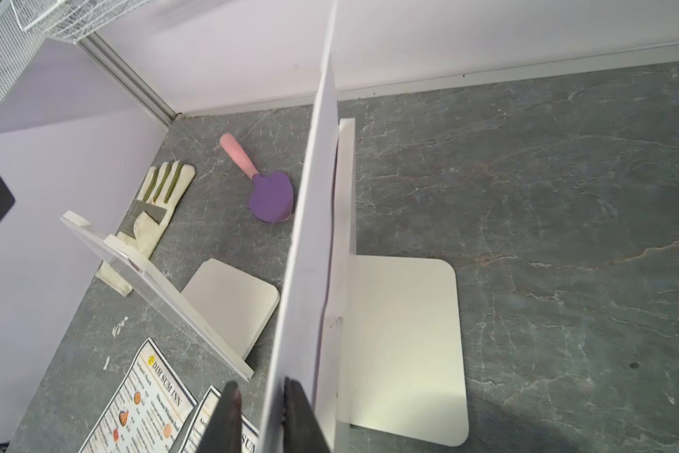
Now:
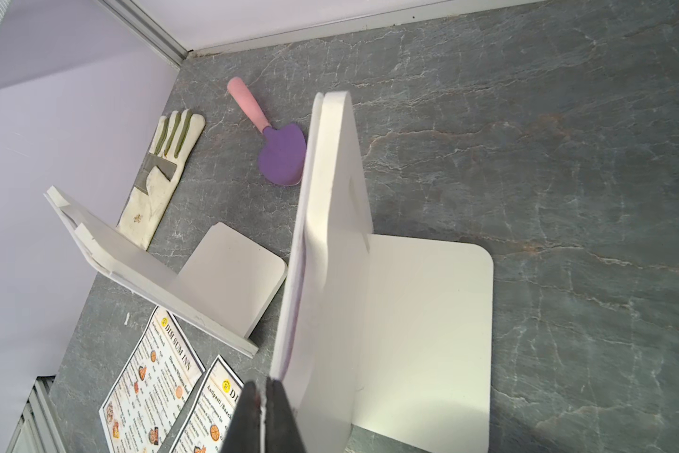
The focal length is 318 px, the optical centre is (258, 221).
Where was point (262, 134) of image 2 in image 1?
[252, 180]
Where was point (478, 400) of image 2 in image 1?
[456, 388]
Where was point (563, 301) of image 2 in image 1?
[510, 298]
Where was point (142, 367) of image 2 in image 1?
[123, 411]
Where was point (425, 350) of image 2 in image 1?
[408, 351]
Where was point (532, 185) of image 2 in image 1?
[476, 213]
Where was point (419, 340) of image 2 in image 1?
[402, 343]
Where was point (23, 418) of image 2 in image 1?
out of view
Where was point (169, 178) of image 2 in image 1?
[158, 221]
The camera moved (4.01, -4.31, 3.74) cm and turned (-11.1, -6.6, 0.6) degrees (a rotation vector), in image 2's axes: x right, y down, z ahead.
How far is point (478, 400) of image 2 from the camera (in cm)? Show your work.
Match in image 1: (456, 388)
Lens distortion: small, but non-square pixels can throw off triangulation
Estimated depth ≈ 22.8 cm
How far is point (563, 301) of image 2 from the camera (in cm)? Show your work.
Match in image 1: (510, 298)
Lens distortion: small
Without the rotation = (510, 298) rotated by (11.1, 6.6, -0.6) degrees = (568, 237)
Shift in y = 237 − 301 = -64 px
Pixels from centre = 237 − 221 = 16 px
Depth = (focal length × move down − pixels from centre × move ahead) / shift = (318 × (-4.31) − 16 × 3.74) / (-64) = (-1370.58 − 59.84) / (-64) = -1430.42 / (-64) = 22.4 cm
